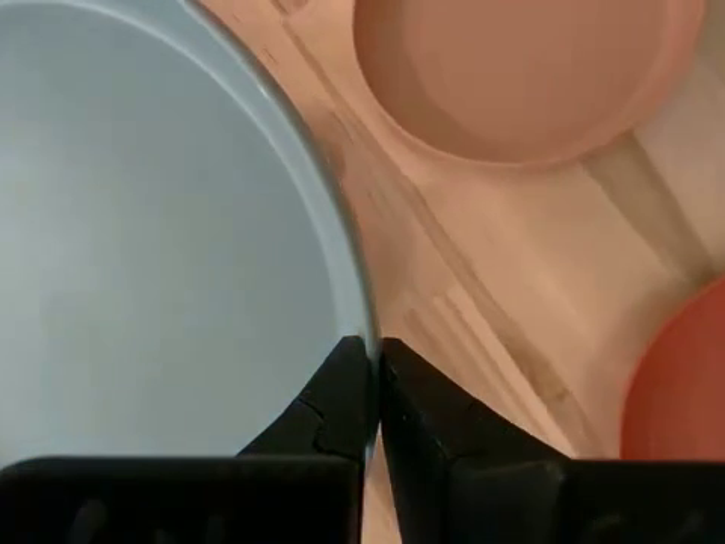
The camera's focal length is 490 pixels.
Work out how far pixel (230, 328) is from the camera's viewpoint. The distance between the lens and pixel (230, 328) is 11.7 cm.
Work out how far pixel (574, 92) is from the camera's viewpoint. The distance between the lens and pixel (574, 92) is 28.8 cm.
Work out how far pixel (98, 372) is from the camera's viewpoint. The distance between the lens and pixel (98, 372) is 13.1 cm.
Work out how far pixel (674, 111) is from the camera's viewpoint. The distance between the lens and pixel (674, 111) is 28.0 cm.
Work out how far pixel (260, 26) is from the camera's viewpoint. The distance between the lens and pixel (260, 26) is 33.2 cm.
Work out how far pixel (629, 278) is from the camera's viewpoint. The distance between the lens and pixel (629, 278) is 27.5 cm.
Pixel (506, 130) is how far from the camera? The range from the camera to pixel (506, 130) is 29.3 cm.
